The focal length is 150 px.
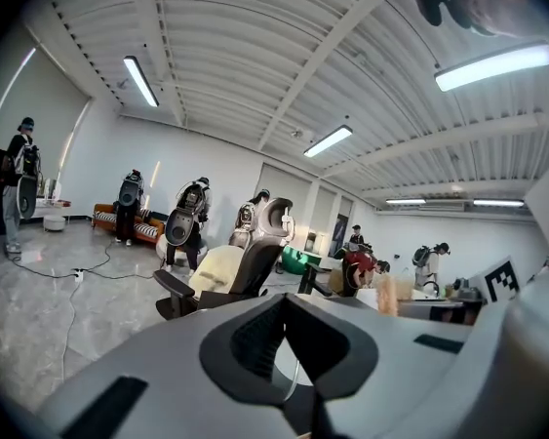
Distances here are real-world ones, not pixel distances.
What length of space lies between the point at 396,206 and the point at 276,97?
15.213 ft

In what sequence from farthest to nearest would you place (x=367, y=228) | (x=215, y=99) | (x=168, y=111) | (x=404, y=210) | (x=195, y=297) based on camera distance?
(x=367, y=228)
(x=404, y=210)
(x=168, y=111)
(x=215, y=99)
(x=195, y=297)

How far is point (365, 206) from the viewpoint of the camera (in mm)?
4479

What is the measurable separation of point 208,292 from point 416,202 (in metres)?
4.521

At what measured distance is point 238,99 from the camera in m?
2.064

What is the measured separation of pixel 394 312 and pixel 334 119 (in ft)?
8.549

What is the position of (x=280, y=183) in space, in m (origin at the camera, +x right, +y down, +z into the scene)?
(0.152, -0.956, 3.856)

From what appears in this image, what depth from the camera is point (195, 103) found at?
2.278m

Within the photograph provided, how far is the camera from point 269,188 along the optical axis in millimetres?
3760

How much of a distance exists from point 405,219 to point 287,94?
4.585 m

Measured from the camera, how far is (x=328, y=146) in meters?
2.227

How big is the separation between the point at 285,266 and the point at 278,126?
3096mm

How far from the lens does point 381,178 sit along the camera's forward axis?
10.089ft

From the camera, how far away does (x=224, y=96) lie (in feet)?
6.580

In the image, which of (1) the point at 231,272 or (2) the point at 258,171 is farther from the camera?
(2) the point at 258,171

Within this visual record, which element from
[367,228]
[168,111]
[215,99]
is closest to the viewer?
[215,99]

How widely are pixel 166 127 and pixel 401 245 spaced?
23.162 feet

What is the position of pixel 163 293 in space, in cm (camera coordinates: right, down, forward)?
(-129.1, 84.3, 137.8)

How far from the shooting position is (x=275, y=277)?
2929 millimetres

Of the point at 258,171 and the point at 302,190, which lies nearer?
the point at 258,171

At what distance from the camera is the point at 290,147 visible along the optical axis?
10.590 ft

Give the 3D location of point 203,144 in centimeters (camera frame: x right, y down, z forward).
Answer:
(-170.9, -177.1, 312.1)
